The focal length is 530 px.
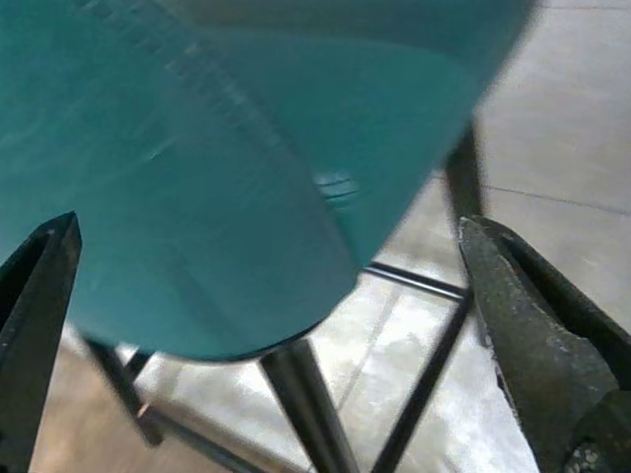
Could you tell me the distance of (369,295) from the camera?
910 millimetres

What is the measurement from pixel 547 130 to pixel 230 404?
78.2 centimetres

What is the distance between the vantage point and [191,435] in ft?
2.403

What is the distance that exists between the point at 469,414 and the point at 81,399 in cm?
61.7

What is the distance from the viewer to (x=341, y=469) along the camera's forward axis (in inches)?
17.83

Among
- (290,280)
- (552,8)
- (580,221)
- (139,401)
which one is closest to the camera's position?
(290,280)

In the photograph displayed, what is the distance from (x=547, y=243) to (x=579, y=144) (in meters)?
0.248

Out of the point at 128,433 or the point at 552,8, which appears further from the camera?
the point at 552,8

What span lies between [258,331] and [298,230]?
71mm

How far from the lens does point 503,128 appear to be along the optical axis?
1.115 meters

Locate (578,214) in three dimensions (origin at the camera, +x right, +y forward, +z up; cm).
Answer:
(42.9, 95.6, 3.6)

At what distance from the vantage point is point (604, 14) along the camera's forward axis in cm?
128.5

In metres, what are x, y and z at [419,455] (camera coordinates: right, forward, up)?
(0.136, 0.737, -0.295)

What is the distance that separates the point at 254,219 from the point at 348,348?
0.688 metres

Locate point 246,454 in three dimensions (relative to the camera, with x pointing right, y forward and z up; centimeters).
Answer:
(-10.2, 76.9, -32.0)

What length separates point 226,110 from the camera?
153 mm

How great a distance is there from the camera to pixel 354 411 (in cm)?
78.7

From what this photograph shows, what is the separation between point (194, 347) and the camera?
10.32 inches

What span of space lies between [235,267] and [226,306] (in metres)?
0.029

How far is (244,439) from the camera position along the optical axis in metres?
0.781

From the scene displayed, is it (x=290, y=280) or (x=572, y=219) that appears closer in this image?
(x=290, y=280)

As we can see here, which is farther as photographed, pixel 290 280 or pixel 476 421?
pixel 476 421

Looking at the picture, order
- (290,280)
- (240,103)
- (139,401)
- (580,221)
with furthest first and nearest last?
(580,221) > (139,401) > (290,280) > (240,103)
